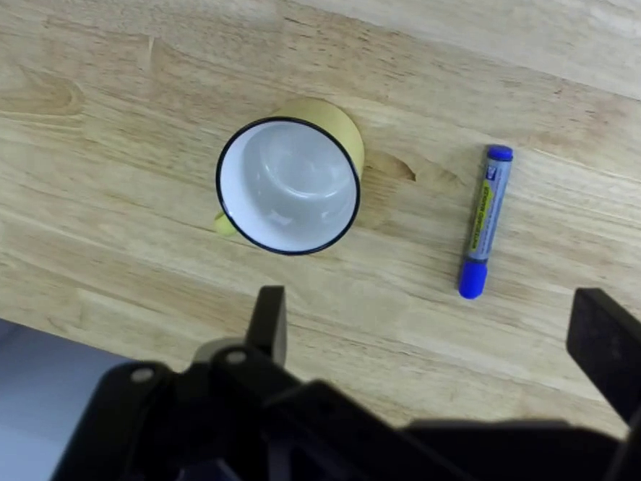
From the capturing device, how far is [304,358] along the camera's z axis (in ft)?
1.70

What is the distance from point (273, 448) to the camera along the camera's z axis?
9.5 centimetres

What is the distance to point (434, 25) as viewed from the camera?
36.8 cm

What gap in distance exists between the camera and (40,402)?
113.1 cm

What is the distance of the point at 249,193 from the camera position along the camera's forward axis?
15.27 inches

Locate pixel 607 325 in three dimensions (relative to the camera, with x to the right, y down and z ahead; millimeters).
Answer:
(75, 22, 136)

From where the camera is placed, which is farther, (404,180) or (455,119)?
(404,180)

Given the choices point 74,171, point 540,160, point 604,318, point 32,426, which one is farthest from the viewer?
point 32,426

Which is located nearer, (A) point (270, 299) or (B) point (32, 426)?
(A) point (270, 299)

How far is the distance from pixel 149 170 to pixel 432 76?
0.25 metres

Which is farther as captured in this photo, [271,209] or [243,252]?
[243,252]

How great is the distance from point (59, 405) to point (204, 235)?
87.4cm

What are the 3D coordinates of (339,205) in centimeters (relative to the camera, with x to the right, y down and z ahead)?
(1.5, -2.7, 40.8)

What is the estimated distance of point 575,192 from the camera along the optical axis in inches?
15.74

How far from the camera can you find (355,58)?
387 millimetres

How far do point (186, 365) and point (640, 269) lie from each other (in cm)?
43.0

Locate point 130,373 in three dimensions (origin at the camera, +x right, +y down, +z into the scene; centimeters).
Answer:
(-3.8, 2.7, 10.7)

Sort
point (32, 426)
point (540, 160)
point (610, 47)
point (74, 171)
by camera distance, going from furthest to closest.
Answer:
point (32, 426), point (74, 171), point (540, 160), point (610, 47)

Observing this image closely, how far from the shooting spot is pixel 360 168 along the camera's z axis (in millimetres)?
381

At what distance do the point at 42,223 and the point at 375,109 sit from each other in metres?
0.33

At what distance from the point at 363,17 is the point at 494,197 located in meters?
0.16

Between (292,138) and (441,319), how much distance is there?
206mm

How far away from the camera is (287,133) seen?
414mm
